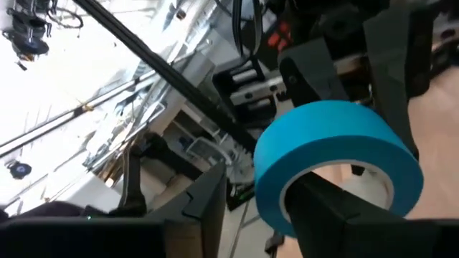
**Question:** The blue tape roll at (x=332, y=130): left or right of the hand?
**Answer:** right

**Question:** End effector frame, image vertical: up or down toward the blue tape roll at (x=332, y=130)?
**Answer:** up

